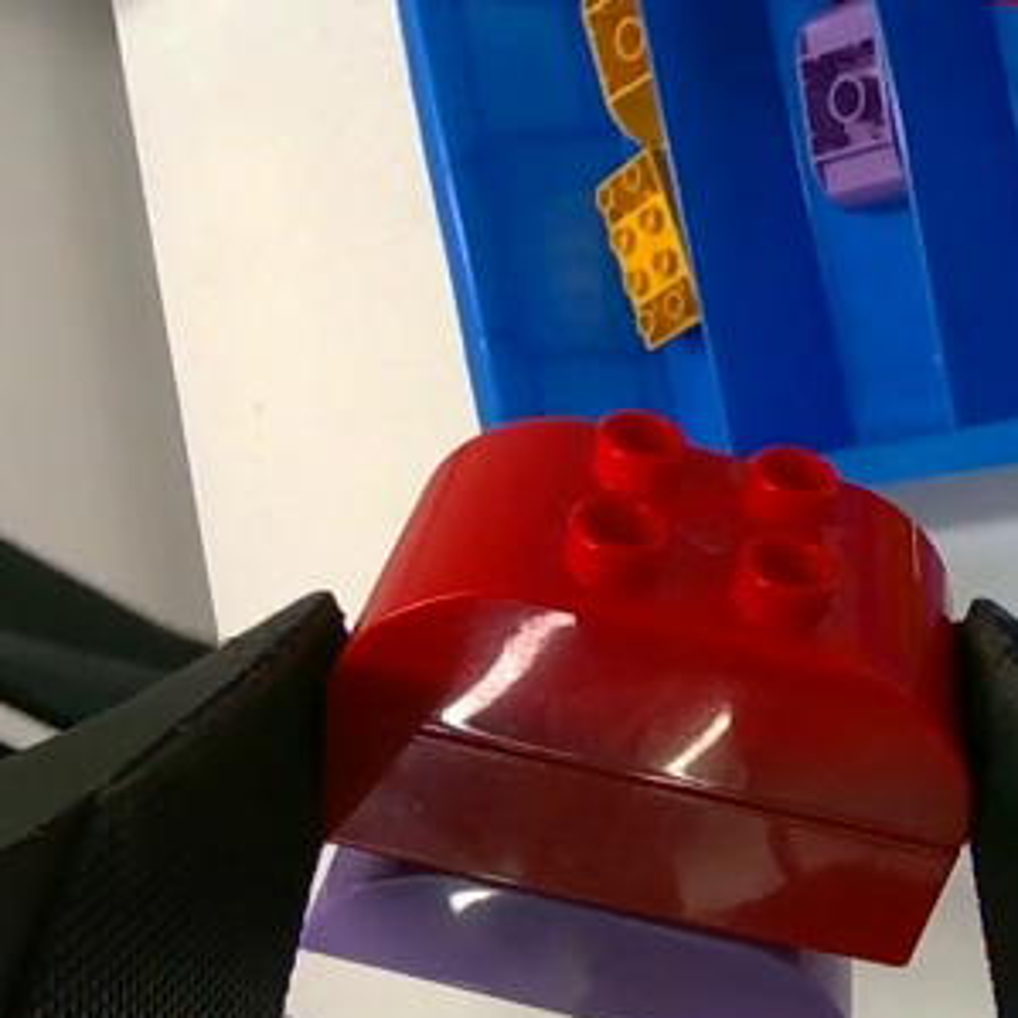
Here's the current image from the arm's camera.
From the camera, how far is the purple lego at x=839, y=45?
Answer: Measured from the camera, the purple lego at x=839, y=45 is 394 millimeters away.
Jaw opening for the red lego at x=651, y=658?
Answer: The red lego at x=651, y=658 measures 55 millimeters across.
